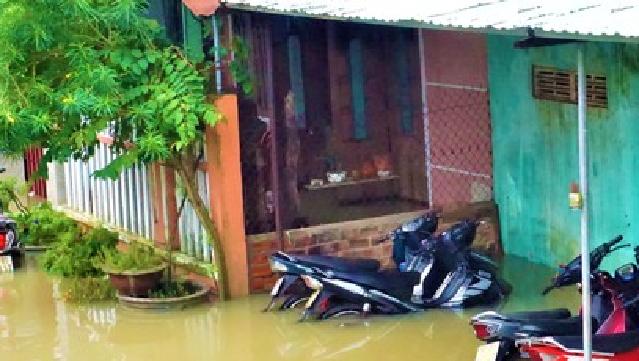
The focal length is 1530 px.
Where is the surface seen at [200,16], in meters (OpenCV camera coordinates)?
(-0.94, -1.30, 12.29)

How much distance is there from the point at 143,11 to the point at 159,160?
4.13 feet

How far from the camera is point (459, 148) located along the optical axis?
13417 mm

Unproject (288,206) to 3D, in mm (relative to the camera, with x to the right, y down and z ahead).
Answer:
(-261, 217, 12824)

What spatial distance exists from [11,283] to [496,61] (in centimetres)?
468

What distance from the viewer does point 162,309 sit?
12.4 meters

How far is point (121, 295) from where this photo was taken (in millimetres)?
12618

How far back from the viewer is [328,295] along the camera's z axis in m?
11.8

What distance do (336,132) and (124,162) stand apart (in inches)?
88.4

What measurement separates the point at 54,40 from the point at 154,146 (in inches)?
43.2

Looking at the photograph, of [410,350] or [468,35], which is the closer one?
[410,350]

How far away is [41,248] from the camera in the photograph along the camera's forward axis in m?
14.8

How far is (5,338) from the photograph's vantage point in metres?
11.8

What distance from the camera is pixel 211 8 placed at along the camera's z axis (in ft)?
39.3

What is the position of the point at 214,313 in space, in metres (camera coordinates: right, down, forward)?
(-0.84, 1.06, 12.20)

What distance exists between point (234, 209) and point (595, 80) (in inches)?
120

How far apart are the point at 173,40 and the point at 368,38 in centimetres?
169

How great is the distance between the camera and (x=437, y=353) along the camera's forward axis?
422 inches

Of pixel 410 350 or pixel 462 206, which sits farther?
pixel 462 206

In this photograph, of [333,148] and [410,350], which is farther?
[333,148]

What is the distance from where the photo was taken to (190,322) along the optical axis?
1197 centimetres
